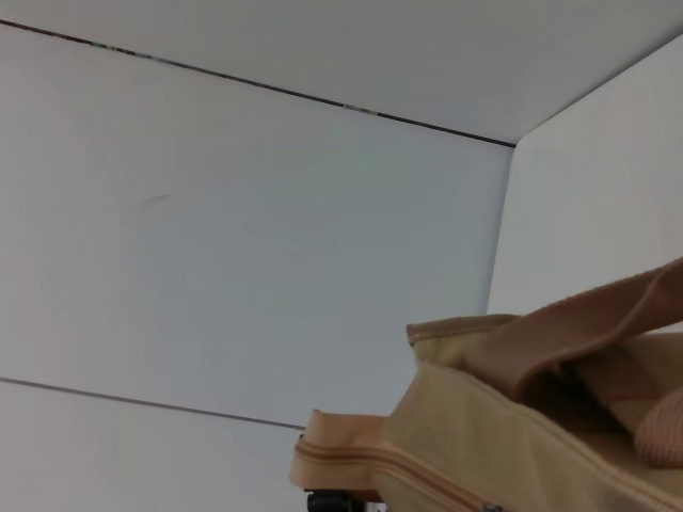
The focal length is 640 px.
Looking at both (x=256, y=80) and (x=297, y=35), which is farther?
(x=256, y=80)

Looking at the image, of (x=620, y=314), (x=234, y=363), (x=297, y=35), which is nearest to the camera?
(x=620, y=314)

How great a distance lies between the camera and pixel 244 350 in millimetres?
758

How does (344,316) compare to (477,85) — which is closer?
(477,85)

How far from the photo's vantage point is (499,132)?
31.49 inches

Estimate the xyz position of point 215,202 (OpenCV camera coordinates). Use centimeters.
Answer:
(-15.8, -6.6, 76.6)

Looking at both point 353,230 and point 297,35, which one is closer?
point 297,35

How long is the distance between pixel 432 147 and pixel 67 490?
58.0 centimetres

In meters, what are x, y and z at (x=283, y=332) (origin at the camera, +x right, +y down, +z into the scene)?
(-0.077, 0.089, 0.766)

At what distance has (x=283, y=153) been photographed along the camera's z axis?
2.571 feet

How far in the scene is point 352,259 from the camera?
0.786 meters

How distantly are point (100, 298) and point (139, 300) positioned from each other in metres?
0.042

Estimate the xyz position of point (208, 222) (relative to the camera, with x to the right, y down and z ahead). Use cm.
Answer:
(-16.5, -4.2, 76.3)

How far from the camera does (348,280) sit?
2.570 feet

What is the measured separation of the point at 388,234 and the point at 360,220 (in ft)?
0.130

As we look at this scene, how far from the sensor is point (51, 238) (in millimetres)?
735

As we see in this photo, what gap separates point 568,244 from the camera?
2.076 ft

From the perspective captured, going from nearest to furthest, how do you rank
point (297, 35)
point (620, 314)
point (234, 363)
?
point (620, 314), point (297, 35), point (234, 363)

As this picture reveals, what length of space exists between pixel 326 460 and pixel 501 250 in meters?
0.580

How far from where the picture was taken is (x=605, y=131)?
1.995 feet

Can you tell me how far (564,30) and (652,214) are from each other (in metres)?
0.178

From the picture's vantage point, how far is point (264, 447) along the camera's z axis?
29.63 inches

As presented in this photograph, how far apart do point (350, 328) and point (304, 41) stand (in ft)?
1.087
